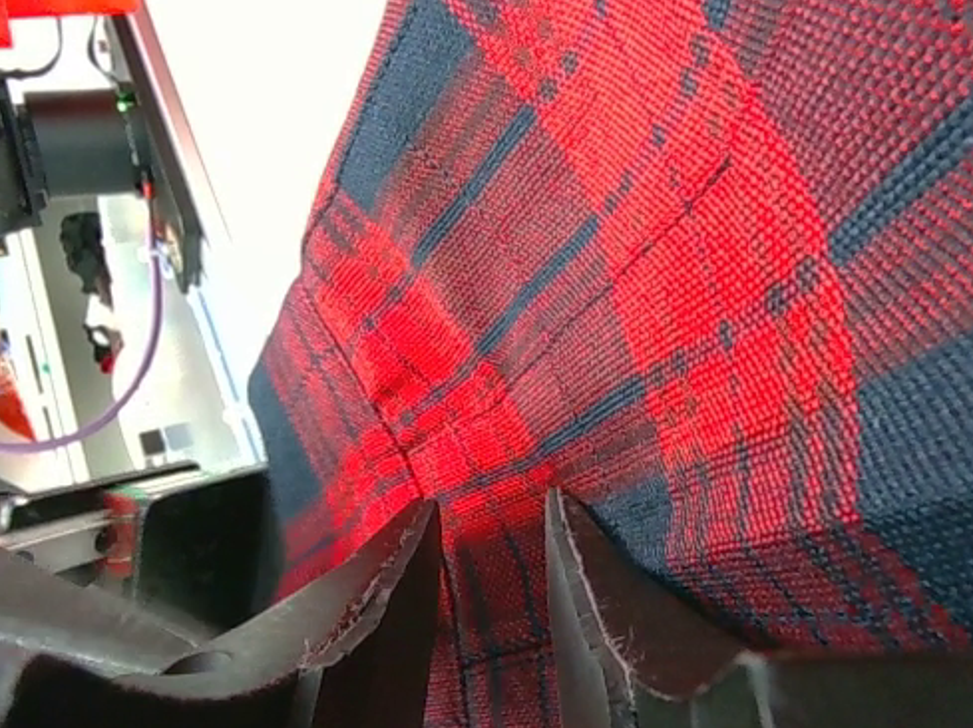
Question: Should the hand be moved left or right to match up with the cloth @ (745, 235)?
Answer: right

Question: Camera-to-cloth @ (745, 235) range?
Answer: 9.0 centimetres

